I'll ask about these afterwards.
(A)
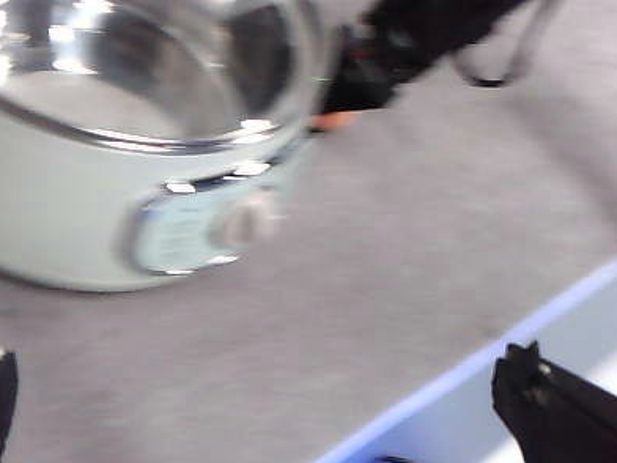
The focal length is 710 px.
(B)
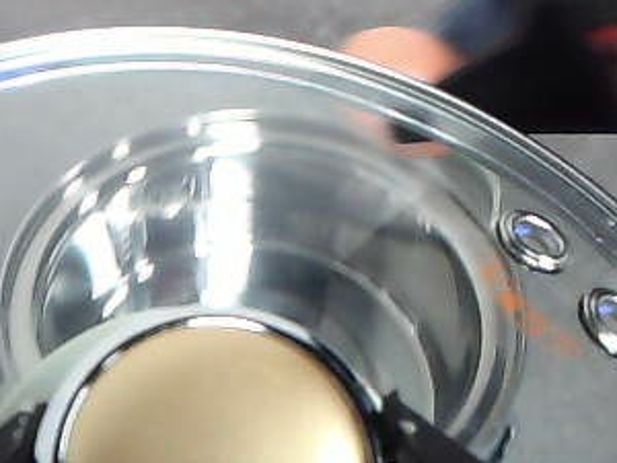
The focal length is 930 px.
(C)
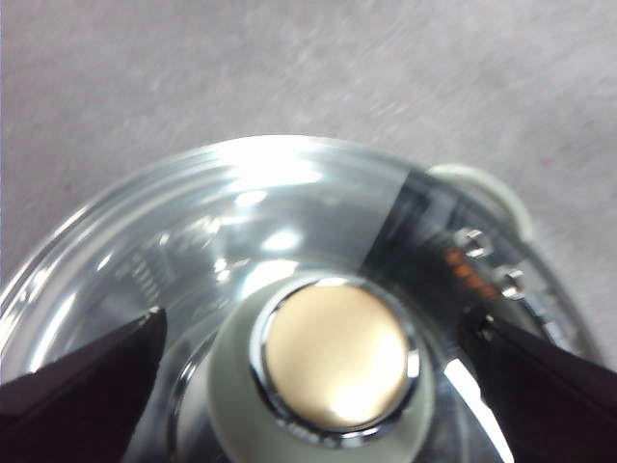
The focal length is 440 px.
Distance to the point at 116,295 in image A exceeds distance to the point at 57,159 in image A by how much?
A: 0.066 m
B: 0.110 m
B: 0.110 m
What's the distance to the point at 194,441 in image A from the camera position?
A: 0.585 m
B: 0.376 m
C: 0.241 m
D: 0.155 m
B: 0.376 m
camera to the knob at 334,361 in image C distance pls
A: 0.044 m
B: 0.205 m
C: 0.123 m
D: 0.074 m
C: 0.123 m
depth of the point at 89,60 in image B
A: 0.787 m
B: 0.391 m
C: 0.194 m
C: 0.194 m
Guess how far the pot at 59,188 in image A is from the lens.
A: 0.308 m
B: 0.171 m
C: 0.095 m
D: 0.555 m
A: 0.308 m
